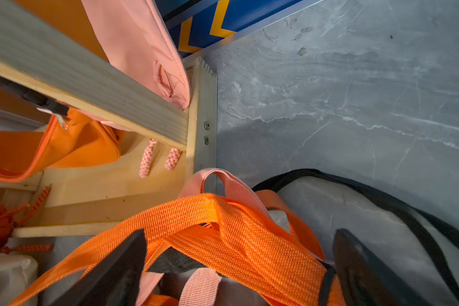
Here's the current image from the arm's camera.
[request] Moving the pink bag at [122, 23] away from the photo's centre by pushing: which side is the pusher on, left or right?
[reply] right
[request] To put the pink bag at [122, 23] dead centre, is aiming the camera a bit more to the left the correct fix?
[reply] yes
